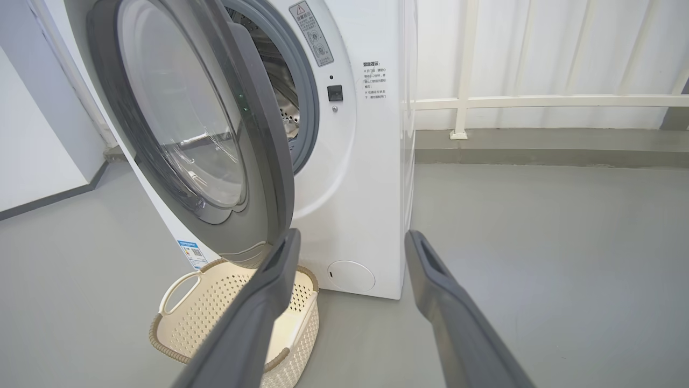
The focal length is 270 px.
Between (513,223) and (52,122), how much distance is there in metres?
1.901

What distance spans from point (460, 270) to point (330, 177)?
41.2 cm

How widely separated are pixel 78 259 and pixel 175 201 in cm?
72.5

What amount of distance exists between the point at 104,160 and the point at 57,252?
2.363ft

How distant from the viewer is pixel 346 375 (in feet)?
1.510

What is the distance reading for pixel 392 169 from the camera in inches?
15.83

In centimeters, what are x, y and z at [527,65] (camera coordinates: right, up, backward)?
(68.4, 47.9, -96.9)

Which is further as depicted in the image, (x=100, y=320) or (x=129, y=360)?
(x=100, y=320)

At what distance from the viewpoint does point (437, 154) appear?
1.106 meters

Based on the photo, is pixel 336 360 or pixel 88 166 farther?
pixel 88 166

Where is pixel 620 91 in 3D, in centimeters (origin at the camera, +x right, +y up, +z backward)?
(100.8, 37.2, -91.9)

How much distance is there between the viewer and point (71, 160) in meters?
1.193

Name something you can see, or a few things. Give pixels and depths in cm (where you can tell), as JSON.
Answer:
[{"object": "white wall", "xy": [37, 161]}, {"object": "low grey kerb", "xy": [538, 143], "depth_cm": 103.8}, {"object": "white railing", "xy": [538, 100], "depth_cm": 99.8}]

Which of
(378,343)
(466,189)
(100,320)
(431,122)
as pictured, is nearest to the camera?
(378,343)

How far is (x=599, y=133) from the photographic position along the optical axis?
105.1cm

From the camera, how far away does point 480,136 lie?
3.755ft

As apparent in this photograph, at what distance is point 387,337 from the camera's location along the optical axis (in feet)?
1.678

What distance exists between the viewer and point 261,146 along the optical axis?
23.1cm
